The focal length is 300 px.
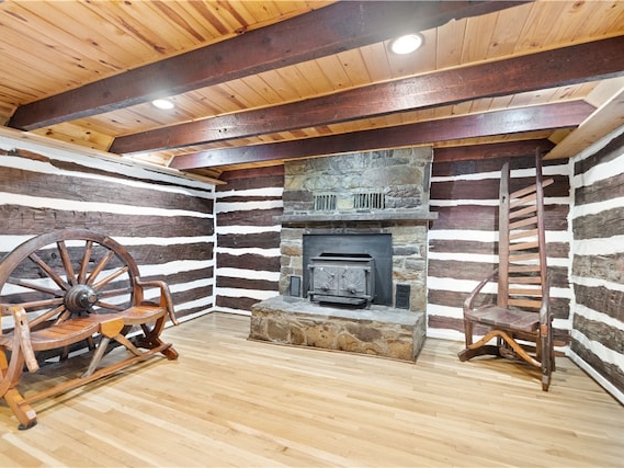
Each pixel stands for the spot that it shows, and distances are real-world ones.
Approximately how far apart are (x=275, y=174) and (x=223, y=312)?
2305mm

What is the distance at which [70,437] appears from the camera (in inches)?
67.7

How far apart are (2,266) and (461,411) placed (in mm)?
3422

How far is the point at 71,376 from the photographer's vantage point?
8.01 ft

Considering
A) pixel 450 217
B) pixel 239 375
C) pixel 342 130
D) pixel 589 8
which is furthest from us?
pixel 450 217

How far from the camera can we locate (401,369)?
108 inches

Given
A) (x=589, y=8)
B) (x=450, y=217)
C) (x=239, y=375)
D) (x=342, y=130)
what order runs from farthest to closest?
(x=450, y=217) > (x=342, y=130) > (x=239, y=375) > (x=589, y=8)

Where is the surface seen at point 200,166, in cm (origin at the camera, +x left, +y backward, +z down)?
(137, -359, -83)

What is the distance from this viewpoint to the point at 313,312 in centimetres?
325

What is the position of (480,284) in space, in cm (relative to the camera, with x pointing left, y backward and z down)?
(-165, -301, 49)

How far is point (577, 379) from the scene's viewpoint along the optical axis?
8.64 ft

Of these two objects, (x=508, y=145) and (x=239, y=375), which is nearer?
(x=239, y=375)

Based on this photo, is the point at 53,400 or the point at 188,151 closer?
the point at 53,400

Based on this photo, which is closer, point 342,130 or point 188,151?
point 342,130

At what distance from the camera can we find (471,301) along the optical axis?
2.91 meters

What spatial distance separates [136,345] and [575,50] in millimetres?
4078

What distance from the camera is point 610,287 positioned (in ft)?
8.07

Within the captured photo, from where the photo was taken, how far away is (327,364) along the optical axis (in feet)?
9.32

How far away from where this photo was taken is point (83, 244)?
2.93 m

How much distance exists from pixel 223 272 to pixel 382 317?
105 inches

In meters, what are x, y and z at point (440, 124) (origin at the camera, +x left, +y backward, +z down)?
(-1.14, -2.72, -0.98)

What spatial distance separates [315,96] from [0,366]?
292cm

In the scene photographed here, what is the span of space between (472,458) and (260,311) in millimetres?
2307
